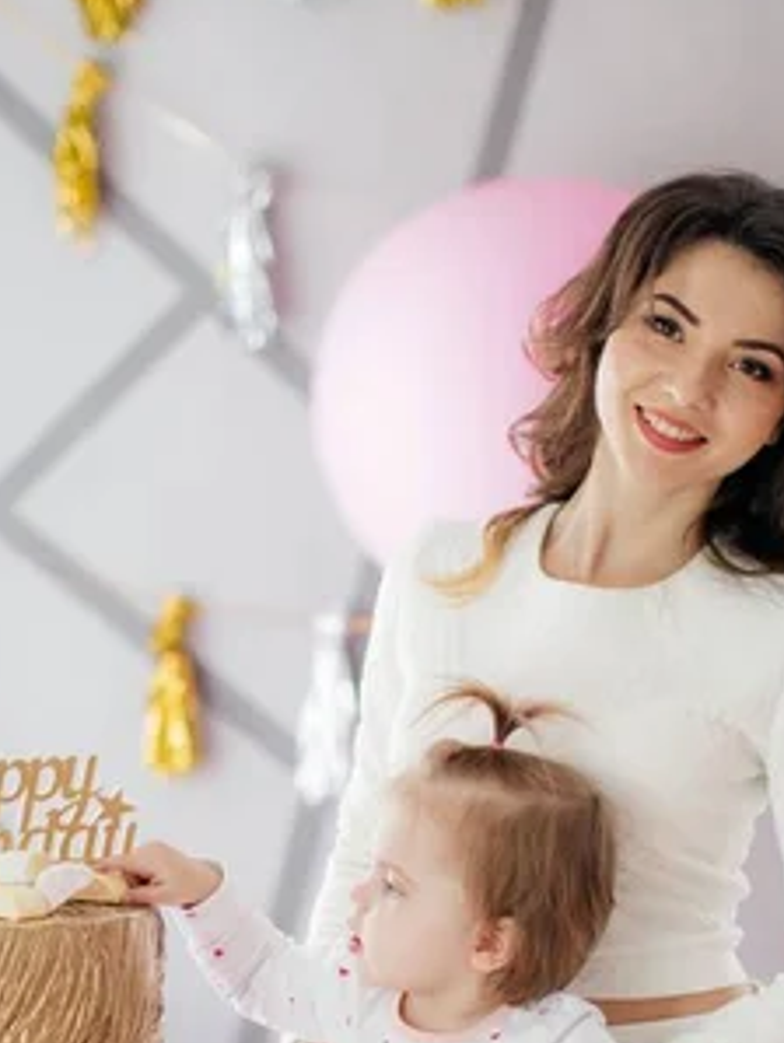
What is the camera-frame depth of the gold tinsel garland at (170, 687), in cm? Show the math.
Edges: (174, 596), (173, 779)
True span across the line of sight ≈ 25.5 cm
Apparent span = √((174 - 173)² + (779 - 596)²) = 183 px
Focal length ≈ 2560 px
Distance = focal length · true span / apparent span = 2560 · 25.5 / 183 = 356.7 cm
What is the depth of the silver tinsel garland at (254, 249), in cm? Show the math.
Edges: (251, 166), (257, 355)
True span across the line of sight ≈ 25.6 cm
Apparent span = √((257 - 251)² + (355 - 166)²) = 189 px
Distance = focal length · true span / apparent span = 2560 · 25.6 / 189 = 346.8 cm
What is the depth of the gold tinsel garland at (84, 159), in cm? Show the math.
Edges: (86, 59), (76, 237)
True span across the line of sight ≈ 24.3 cm
Apparent span = √((86 - 76)² + (237 - 59)²) = 178 px
Distance = focal length · true span / apparent span = 2560 · 24.3 / 178 = 349.5 cm
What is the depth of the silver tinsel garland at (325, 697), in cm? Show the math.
Edges: (341, 612), (314, 806)
True span across the line of sight ≈ 27.1 cm
Apparent span = √((341 - 314)² + (806 - 612)²) = 196 px
Distance = focal length · true span / apparent span = 2560 · 27.1 / 196 = 354.0 cm
